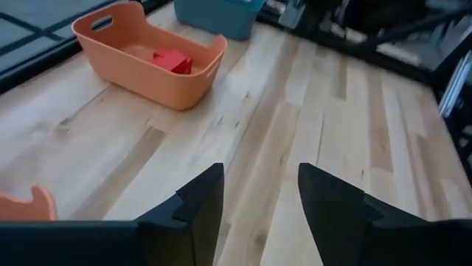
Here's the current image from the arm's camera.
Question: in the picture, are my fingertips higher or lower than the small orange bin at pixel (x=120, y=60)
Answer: lower

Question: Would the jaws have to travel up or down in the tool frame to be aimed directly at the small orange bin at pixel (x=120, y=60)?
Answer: up

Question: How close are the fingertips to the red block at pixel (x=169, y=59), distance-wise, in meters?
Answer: 0.355 m

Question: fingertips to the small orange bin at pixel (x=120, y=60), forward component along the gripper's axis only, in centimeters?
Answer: 25.3 cm

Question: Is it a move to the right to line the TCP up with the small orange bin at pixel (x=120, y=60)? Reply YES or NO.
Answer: NO

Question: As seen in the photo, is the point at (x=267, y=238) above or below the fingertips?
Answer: below

